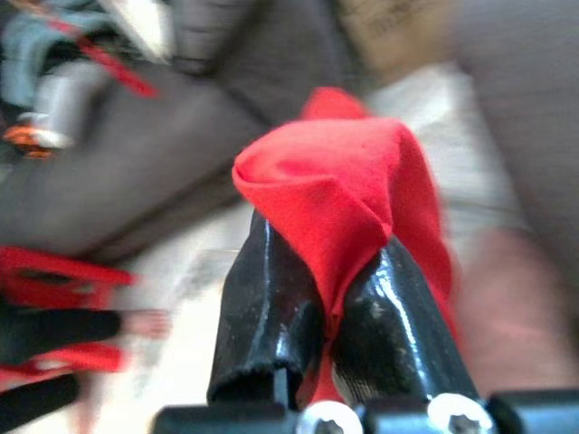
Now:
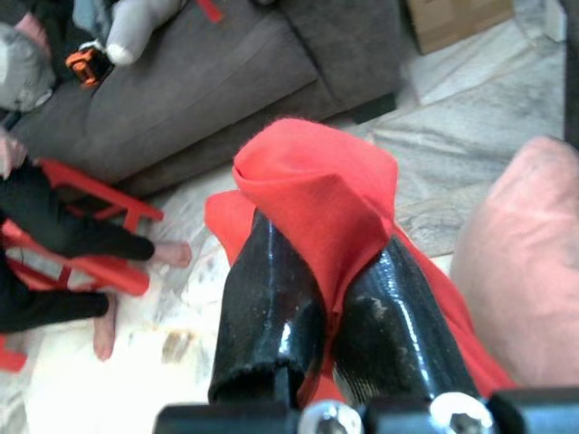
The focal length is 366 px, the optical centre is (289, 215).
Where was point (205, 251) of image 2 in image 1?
[178, 318]
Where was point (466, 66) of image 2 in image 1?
[423, 101]
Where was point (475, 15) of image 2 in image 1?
[425, 48]
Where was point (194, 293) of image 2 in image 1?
[170, 366]
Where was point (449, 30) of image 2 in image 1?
[401, 64]
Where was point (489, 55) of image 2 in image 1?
[445, 88]
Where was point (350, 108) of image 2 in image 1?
hidden
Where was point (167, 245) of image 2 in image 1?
[139, 315]
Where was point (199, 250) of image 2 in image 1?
[172, 317]
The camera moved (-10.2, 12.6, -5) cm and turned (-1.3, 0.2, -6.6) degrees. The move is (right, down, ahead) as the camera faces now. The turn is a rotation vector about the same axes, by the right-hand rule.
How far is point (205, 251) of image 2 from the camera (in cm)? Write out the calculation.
In image 1: (178, 318)
Lens distortion: small
With the camera's turn undone = (178, 318) rotated by (1.3, -0.2, 6.6) degrees = (167, 296)
Disparity in y = 296 - 251 = 45 px
Pixels from centre = 296 - 215 = 81 px
Depth = (focal length * move down - pixels from centre * move ahead) / disparity = (366 * 12.6 - 81 * (-5)) / 45 = (4611.6 - (-405)) / 45 = 5016.6 / 45 = 111.5 cm
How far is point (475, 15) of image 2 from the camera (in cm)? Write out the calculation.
In image 1: (425, 48)
Lens distortion: small
With the camera's turn undone = (425, 48) rotated by (1.3, -0.2, 6.6) degrees = (444, 55)
Disparity in y = 55 - 15 = 40 px
Pixels from centre = 55 - 215 = -160 px
Depth = (focal length * move down - pixels from centre * move ahead) / disparity = (366 * 12.6 - (-160) * (-5)) / 40 = (4611.6 - 800) / 40 = 3811.6 / 40 = 95.3 cm
